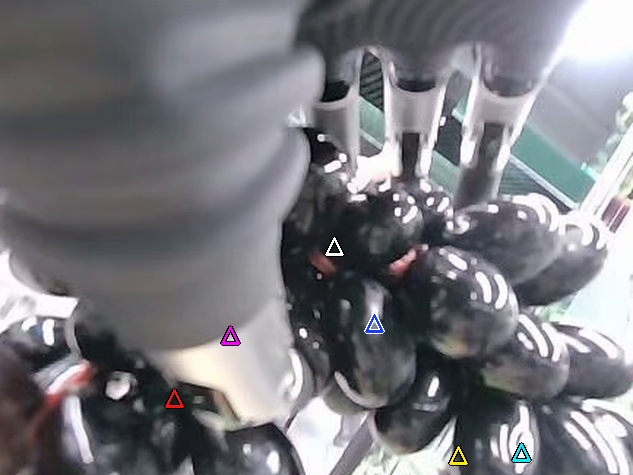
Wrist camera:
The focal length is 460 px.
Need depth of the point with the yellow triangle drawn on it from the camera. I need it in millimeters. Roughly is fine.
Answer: About 86 mm
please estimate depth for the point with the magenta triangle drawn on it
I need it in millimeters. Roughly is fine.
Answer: About 61 mm
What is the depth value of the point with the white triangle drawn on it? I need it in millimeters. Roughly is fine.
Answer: About 103 mm
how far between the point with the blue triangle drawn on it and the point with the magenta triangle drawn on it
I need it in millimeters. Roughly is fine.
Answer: About 36 mm
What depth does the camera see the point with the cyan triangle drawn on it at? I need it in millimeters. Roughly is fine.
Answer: About 82 mm
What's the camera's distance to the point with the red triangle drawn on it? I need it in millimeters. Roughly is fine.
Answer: About 78 mm
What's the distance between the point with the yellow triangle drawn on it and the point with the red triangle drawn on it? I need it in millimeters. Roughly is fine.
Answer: About 56 mm
